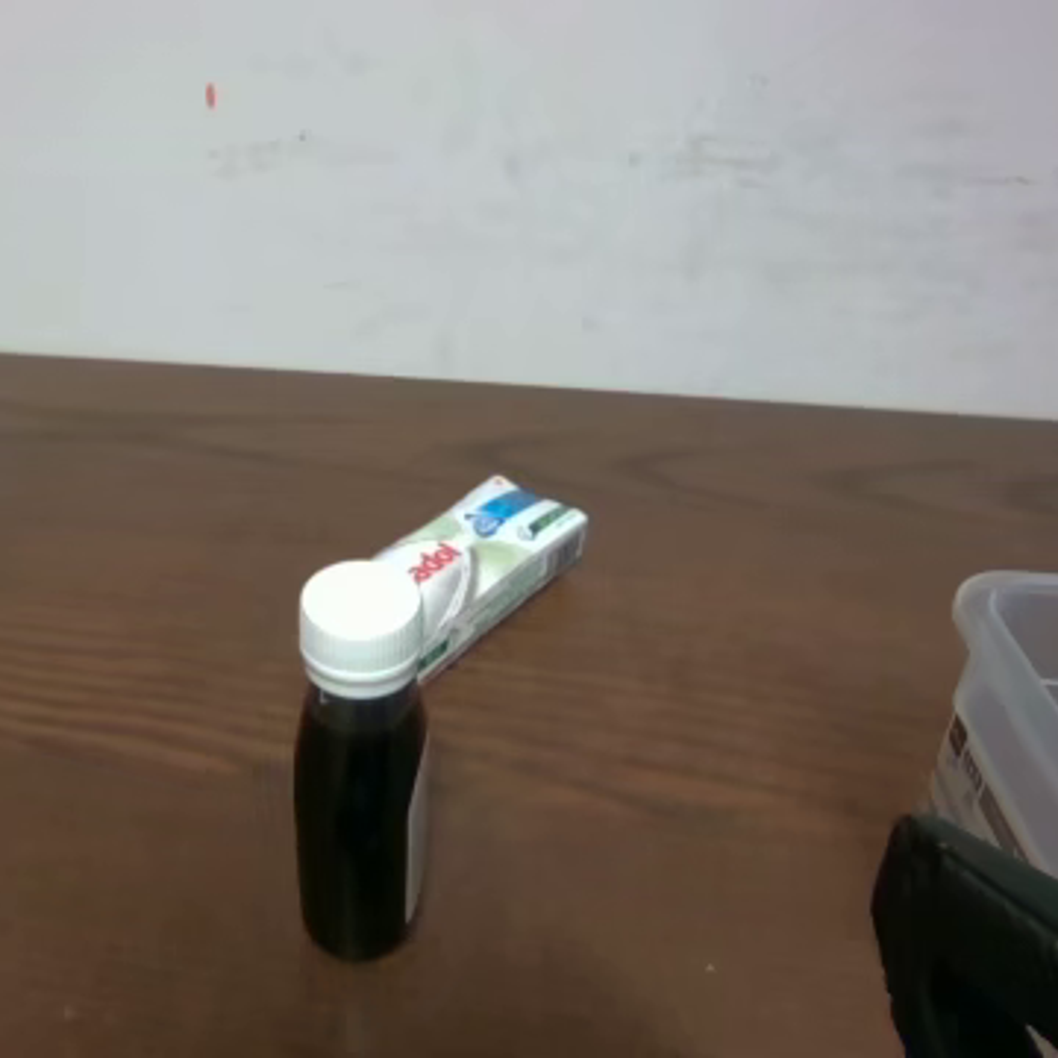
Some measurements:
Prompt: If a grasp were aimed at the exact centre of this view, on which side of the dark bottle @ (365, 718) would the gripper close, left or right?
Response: right

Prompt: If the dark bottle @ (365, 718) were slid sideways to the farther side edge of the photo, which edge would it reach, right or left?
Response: right

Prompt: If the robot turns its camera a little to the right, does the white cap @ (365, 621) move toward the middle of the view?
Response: no

